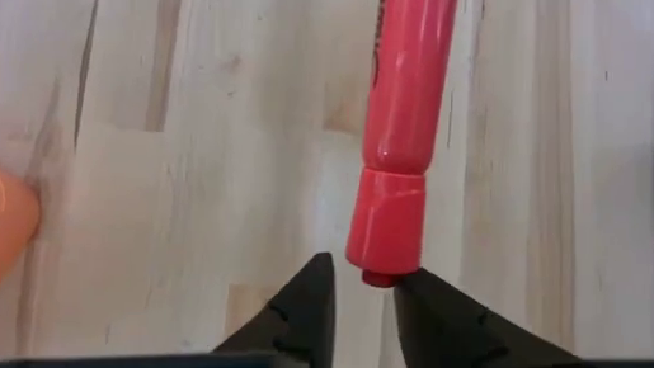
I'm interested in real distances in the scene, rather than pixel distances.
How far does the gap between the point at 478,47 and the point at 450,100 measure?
0.044m

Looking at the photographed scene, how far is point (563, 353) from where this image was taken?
0.199ft

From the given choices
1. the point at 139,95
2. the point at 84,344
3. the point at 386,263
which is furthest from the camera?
the point at 139,95

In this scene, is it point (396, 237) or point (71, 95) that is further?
point (71, 95)

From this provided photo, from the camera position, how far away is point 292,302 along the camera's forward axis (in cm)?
7.6

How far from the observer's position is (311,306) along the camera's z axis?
0.243ft

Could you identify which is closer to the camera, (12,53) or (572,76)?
(12,53)

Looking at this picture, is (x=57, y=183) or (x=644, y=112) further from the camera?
(x=644, y=112)

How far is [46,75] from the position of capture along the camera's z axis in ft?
0.759

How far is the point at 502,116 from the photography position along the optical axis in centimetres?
27.0

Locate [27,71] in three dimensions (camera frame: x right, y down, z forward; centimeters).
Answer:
(-16.6, -6.2, 23.0)

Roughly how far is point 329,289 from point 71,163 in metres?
0.202

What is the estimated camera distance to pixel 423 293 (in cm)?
8.1

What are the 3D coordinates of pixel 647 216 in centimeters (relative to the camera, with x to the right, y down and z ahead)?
(21.9, 2.2, 27.4)

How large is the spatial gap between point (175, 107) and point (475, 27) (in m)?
0.200

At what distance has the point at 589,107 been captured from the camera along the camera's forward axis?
28.1cm

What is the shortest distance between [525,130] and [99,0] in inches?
10.76

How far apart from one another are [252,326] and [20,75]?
24.0cm

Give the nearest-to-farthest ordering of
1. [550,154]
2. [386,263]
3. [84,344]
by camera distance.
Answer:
[386,263], [84,344], [550,154]

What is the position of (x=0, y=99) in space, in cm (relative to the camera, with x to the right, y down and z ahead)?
(-17.7, -4.6, 22.6)

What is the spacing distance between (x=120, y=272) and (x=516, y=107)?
26.2 cm

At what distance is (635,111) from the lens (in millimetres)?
286

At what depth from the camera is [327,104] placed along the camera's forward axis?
9.96 inches
